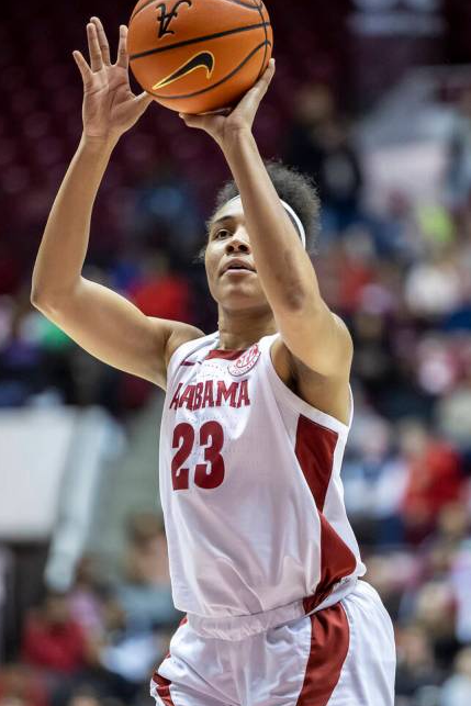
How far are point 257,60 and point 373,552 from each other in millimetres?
11068

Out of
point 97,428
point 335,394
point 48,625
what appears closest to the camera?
point 335,394

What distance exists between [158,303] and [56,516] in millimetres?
2090

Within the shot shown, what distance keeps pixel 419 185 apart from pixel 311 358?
1976 cm

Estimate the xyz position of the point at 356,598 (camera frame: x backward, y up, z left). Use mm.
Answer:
(-6448, -577, -283)

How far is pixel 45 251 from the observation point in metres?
6.85

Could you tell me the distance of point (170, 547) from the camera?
6606 mm

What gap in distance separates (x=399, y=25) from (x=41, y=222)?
4406 mm

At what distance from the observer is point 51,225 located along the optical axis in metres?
6.82

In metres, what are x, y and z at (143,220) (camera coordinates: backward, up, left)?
(-24.15, 1.17, 0.81)

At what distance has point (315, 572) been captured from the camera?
6.25m

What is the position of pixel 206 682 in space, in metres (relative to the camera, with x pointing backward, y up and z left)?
(-6.44, -0.77, 0.07)

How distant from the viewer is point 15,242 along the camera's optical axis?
25.1 metres

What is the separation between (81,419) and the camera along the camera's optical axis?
68.9 feet

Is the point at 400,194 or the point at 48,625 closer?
the point at 48,625

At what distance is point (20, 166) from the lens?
95.6ft

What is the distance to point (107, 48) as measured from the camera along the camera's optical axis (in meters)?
6.97

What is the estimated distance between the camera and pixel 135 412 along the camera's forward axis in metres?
22.1

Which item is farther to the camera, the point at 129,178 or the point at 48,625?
the point at 129,178

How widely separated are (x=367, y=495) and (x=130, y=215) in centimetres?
764

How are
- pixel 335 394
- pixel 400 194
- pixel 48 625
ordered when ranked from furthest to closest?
pixel 400 194, pixel 48 625, pixel 335 394

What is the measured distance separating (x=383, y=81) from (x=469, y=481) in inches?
390

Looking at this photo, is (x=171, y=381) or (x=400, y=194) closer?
(x=171, y=381)
